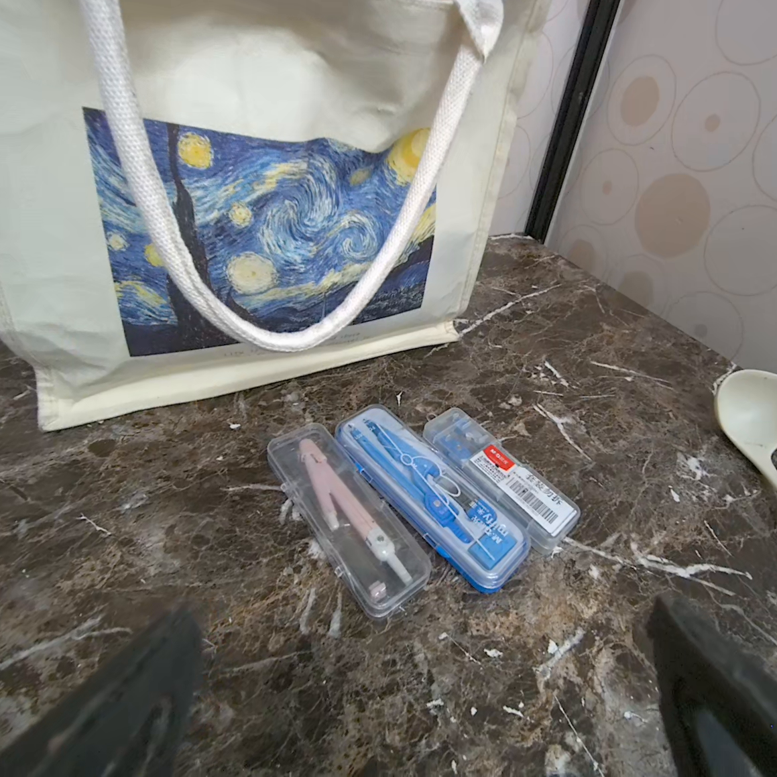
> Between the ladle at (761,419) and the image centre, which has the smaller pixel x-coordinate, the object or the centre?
The centre.
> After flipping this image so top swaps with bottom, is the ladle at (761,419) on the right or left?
Right.
